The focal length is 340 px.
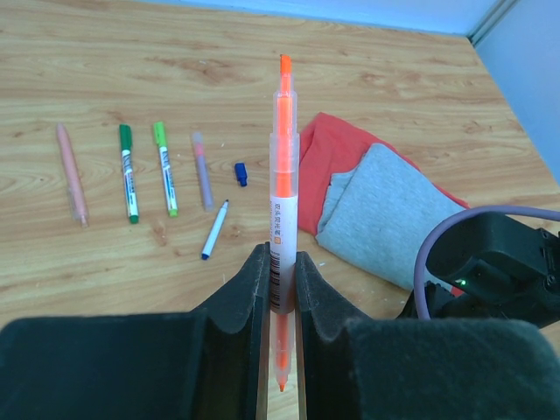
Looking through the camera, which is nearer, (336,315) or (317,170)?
(336,315)

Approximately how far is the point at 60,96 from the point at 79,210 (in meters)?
0.175

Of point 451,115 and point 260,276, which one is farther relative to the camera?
point 451,115

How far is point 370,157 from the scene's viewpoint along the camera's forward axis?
1.691 ft

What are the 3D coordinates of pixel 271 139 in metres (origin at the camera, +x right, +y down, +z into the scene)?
(-0.005, -0.024, 0.113)

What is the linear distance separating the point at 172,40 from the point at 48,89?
7.97 inches

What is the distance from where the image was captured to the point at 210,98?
0.521 meters

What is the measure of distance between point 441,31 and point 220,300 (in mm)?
978

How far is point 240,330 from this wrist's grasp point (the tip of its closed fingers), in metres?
0.085

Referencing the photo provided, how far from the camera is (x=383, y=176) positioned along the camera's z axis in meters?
0.506

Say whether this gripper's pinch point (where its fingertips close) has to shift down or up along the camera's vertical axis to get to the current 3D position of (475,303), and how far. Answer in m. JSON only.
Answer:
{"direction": "down", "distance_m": 0.063}

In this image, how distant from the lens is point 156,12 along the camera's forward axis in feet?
1.852

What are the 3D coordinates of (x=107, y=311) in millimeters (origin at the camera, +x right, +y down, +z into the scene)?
(-188, 104, 358)

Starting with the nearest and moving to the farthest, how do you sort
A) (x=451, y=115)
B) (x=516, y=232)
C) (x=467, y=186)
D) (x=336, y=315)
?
1. (x=336, y=315)
2. (x=516, y=232)
3. (x=467, y=186)
4. (x=451, y=115)

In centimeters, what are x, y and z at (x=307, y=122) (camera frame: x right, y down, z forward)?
(3.6, -14.7, 55.9)

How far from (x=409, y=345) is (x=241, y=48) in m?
0.637

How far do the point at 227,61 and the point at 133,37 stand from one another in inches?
5.84

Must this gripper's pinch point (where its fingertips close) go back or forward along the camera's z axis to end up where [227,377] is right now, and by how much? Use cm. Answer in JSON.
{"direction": "back", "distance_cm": 9.6}

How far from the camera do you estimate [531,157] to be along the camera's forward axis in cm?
71.3

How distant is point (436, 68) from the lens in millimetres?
748

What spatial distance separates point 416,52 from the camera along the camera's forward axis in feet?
2.466

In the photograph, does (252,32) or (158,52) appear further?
(252,32)

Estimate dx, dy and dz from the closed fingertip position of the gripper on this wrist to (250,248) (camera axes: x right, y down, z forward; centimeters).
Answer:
(-4.3, 2.6, 28.7)

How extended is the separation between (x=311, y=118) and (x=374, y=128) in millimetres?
122

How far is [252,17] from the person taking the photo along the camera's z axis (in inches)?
24.95

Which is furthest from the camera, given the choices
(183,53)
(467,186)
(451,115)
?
(451,115)

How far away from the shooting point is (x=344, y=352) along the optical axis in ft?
0.127
